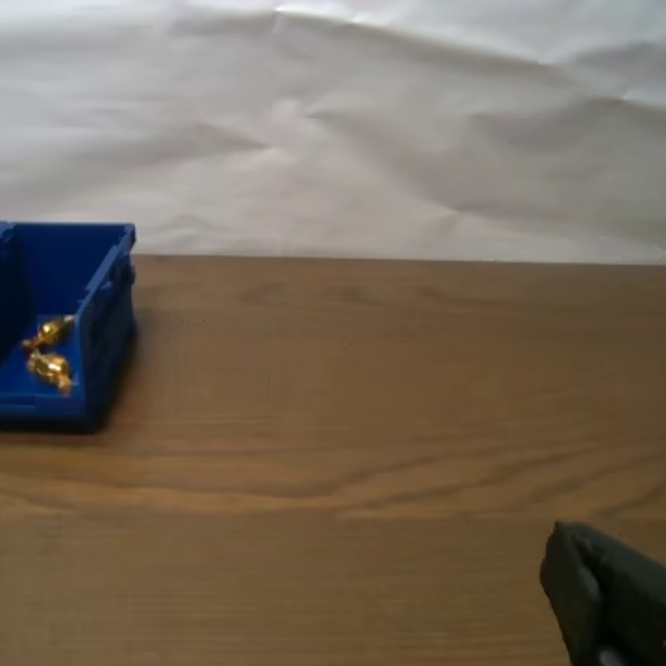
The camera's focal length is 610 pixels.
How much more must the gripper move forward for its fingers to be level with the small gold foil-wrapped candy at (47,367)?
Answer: 0.285m
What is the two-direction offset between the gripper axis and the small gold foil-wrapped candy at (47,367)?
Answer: left by 0.160m, then down by 0.143m
